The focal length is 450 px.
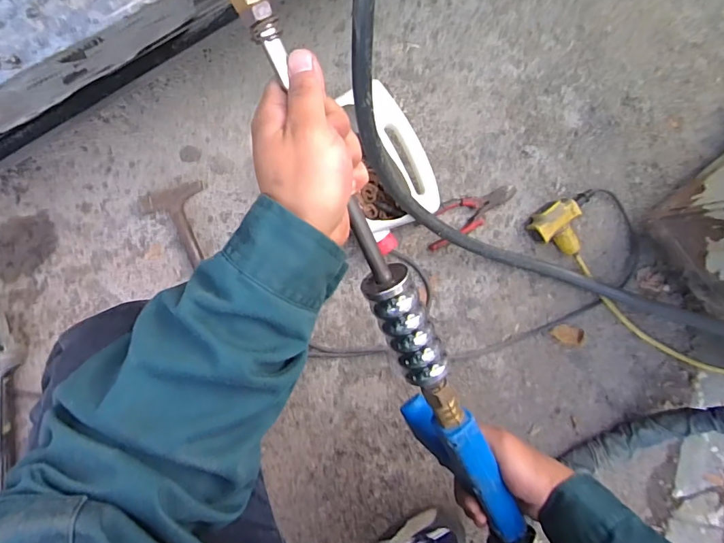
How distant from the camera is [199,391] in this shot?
0.894 feet

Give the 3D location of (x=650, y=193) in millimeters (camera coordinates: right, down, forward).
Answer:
(523, -147, 843)

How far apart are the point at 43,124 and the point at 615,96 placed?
35.02 inches

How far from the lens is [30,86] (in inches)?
10.87

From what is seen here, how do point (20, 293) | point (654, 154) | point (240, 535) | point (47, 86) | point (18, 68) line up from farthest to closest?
point (654, 154) > point (20, 293) > point (240, 535) > point (47, 86) > point (18, 68)

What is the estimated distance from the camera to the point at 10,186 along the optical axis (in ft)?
2.096

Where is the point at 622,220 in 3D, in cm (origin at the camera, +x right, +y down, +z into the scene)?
(46.0, -9.6, 82.4)

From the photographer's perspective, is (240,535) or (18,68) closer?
(18,68)

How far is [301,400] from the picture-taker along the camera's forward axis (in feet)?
2.358

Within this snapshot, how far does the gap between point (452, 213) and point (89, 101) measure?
0.557 m

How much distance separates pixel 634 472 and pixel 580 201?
0.464 m

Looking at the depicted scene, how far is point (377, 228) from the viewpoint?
685 mm

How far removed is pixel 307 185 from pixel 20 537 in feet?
0.741

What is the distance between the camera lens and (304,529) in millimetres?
723

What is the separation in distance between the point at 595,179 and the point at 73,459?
849 mm

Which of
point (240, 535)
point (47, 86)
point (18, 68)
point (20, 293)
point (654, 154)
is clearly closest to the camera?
point (18, 68)

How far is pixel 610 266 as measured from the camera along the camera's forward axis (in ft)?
2.675

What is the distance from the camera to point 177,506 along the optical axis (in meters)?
0.273

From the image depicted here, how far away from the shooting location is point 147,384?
260mm

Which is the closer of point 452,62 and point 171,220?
point 171,220

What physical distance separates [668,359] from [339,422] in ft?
1.912

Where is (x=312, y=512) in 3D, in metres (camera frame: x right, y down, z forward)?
(-0.077, 0.362, 0.726)

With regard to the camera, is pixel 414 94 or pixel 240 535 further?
pixel 414 94
